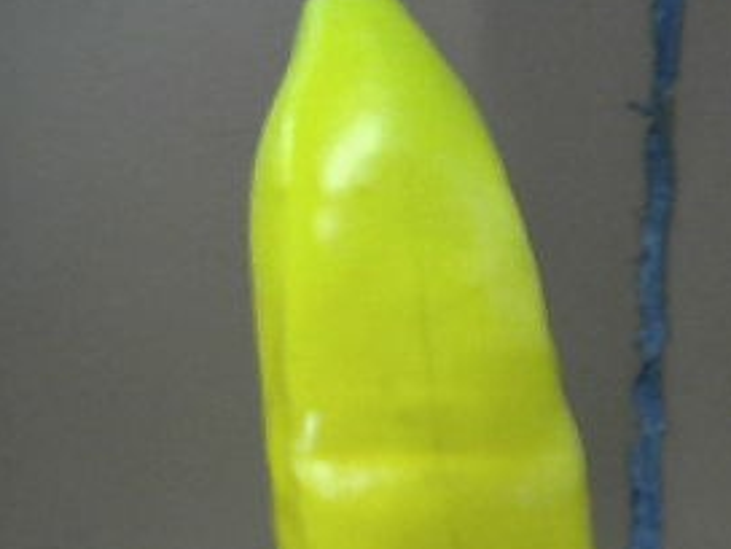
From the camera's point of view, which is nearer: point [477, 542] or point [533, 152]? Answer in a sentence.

Between point [533, 152] and point [477, 542], the nearer to the camera turns out to be point [477, 542].

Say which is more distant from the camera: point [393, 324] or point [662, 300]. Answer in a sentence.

When point [393, 324] and point [662, 300] are compared by camera distance, the farther is point [662, 300].

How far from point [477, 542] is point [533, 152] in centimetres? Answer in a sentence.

The distance of point [533, 152] from point [477, 542] is about 20 cm.

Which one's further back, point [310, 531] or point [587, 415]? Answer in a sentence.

Of point [310, 531] and point [587, 415], the one with the larger depth is point [587, 415].

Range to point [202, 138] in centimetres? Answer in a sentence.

The distance between the lens and point [202, 138] is 39 cm.

